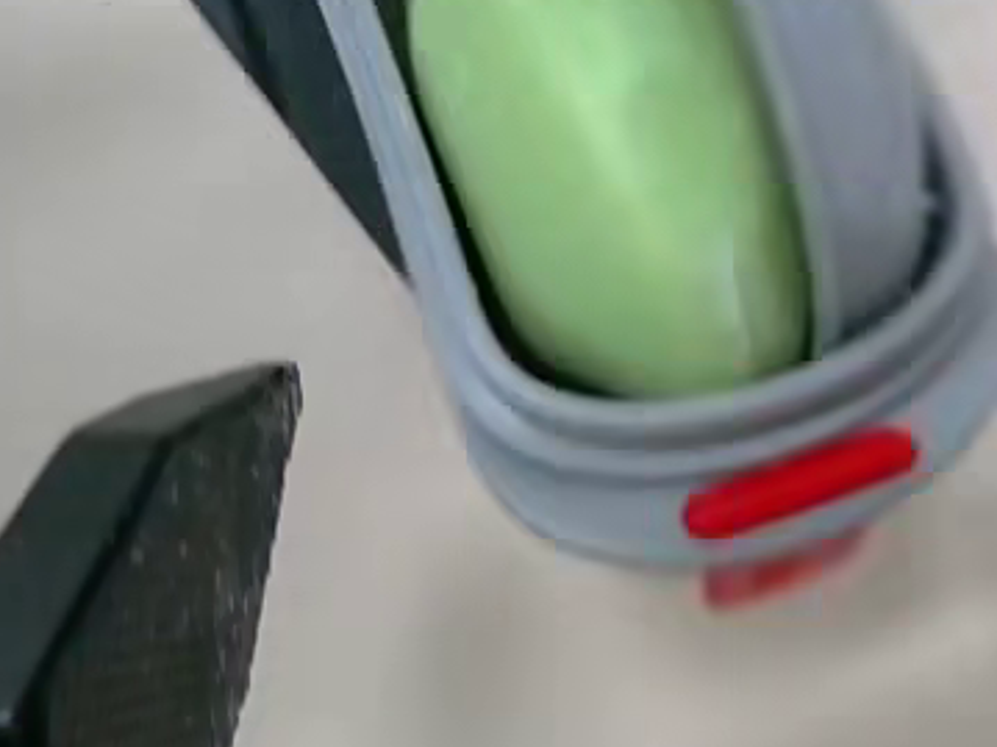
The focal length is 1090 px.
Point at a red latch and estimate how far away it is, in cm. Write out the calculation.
Position in the image: (792, 484)
Opposite edges: (686, 525), (912, 439)
Size in pixels = √((912 - 686)² + (525 - 439)²) = 242 px
Actual size ≈ 1.9 cm
Depth = focal length · actual size / size in pixels = 1090 · 1.9 / 242 = 8.6 cm
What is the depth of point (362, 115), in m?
0.09
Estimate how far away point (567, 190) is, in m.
0.08
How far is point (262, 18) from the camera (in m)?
0.10
